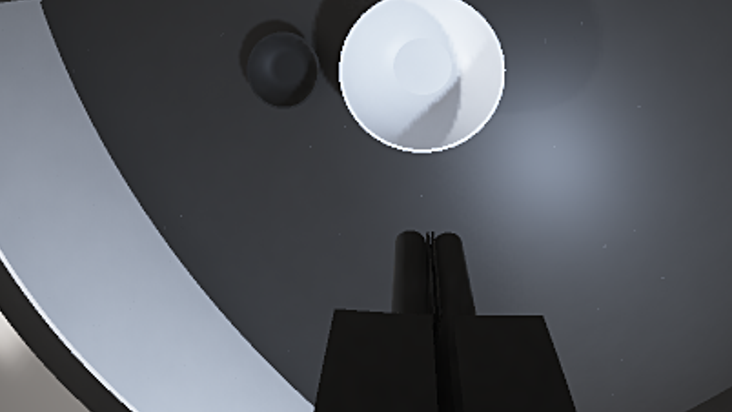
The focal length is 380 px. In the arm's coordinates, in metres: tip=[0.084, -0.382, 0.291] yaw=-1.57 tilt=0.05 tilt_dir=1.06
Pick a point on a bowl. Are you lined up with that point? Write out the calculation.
Bowl: pixel (421, 72)
Where the gripper would land: (427, 81)
Gap right in the image ≈ -0.007 m
Gap up in the image ≈ 0.010 m
Image right, in the arm's axes = (cos(yaw), sin(yaw)) = (cos(-1.57), sin(-1.57)) = (0.001, -1.000)
Image up, in the arm's axes = (-sin(yaw), cos(yaw)) = (1.000, 0.001)
Move = gap right · image right + gap up · image up = -0.007 · (0.001, -1.000) + 0.010 · (1.000, 0.001) = (0.010, 0.007) m
Goal = tip + move = (0.084, -0.382) + (0.010, 0.007) = (0.094, -0.375) m
Distance to move = √(0.010² + 0.007²) = 0.012 m
Lined up (within 0.02 m)? 0.012 < 0.02, so yes
